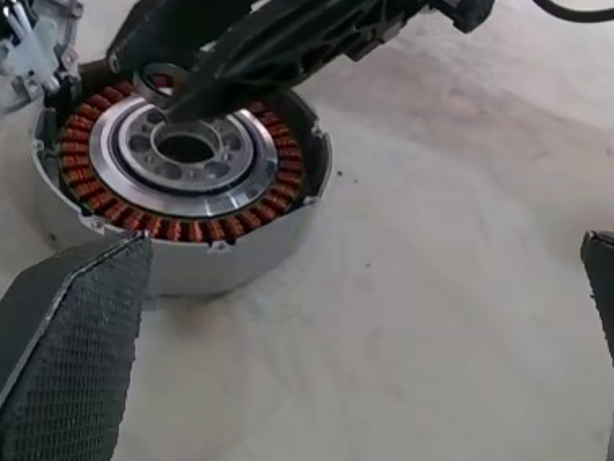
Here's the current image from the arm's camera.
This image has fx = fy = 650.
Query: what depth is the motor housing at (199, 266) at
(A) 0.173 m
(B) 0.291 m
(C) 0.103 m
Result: A
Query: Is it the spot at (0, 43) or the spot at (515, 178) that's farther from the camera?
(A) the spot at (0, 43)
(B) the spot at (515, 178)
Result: B
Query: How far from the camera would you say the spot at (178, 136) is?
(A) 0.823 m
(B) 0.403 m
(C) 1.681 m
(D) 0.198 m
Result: D
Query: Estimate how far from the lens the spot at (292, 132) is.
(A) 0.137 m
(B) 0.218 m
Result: B
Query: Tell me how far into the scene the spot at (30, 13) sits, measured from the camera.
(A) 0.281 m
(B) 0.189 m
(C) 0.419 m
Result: B
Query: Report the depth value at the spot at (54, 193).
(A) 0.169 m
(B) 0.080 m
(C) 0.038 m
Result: A
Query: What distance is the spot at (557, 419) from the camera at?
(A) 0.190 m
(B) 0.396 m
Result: A
